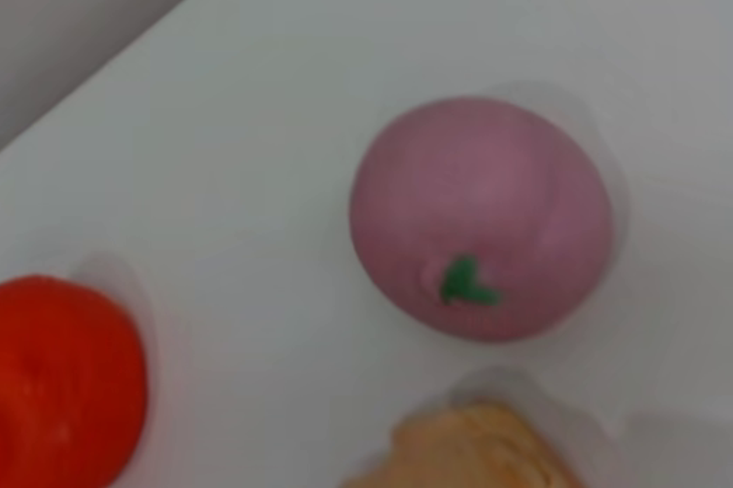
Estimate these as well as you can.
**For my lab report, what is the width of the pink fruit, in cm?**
6.6

